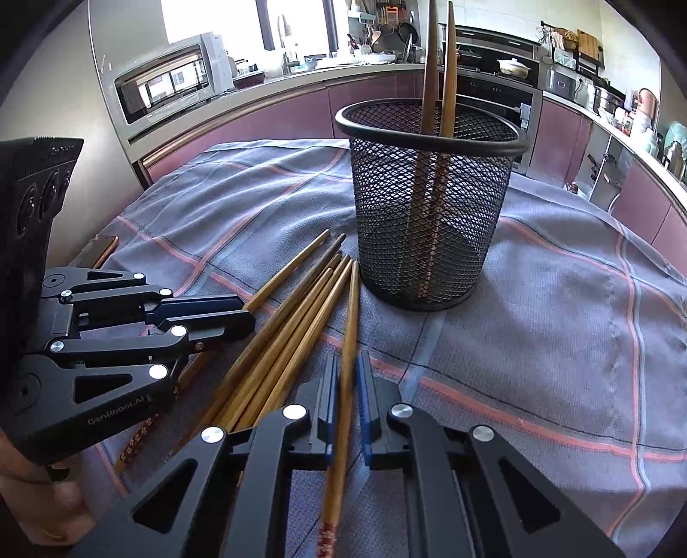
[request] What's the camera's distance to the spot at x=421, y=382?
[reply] 11.8 cm
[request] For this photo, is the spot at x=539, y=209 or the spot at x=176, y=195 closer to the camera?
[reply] the spot at x=539, y=209
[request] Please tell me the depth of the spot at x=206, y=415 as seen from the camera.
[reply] 11.2 cm
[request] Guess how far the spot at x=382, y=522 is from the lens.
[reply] 8.0 cm
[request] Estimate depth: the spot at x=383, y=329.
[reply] 13.9 cm
